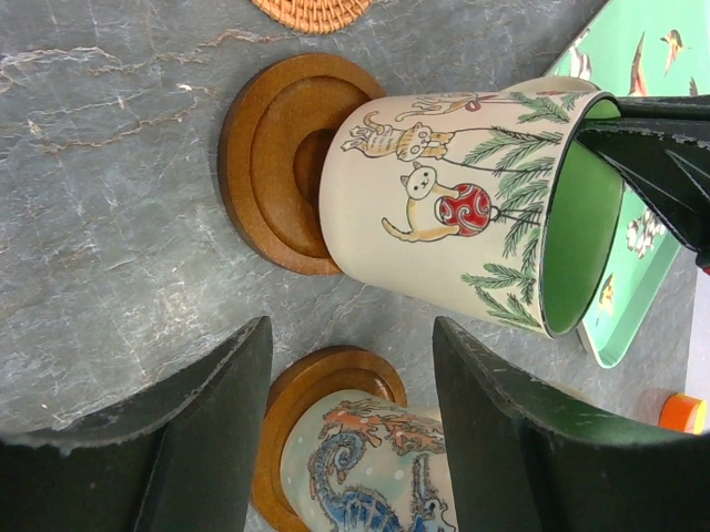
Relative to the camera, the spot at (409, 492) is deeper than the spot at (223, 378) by 9.2 centimetres.
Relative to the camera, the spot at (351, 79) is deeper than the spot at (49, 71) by 6.8 centimetres.
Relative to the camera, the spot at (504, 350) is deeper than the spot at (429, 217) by 19.4 centimetres.
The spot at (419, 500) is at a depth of 18.1 centimetres.
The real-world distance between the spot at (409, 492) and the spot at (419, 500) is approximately 0.6 centimetres.
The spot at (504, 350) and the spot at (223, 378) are 32.8 centimetres apart.
